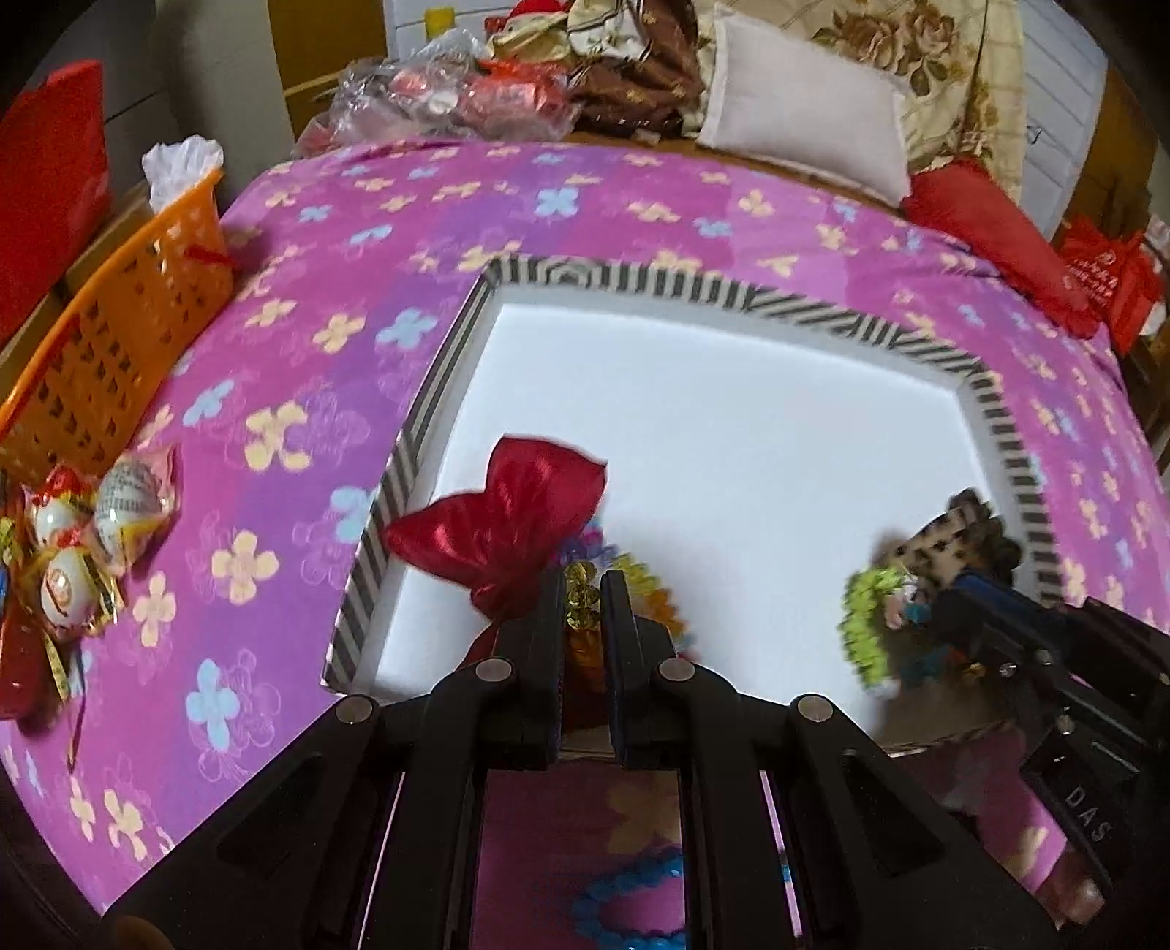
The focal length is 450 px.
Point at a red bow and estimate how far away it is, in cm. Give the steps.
Pixel: (493, 539)
Edge pixels: (452, 580), (602, 464)
Apparent size = sqrt((602 - 452)^2 + (580 - 464)^2) = 190 px
Real size ≈ 6.8 cm
Distance from the camera = focal length * real size / apparent size = 450 * 6.8 / 190 = 16.1 cm
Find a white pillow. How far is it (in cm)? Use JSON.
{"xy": [814, 126], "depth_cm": 49.9}
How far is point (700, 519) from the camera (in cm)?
18.5
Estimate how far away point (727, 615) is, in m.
0.164
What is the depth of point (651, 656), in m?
0.086
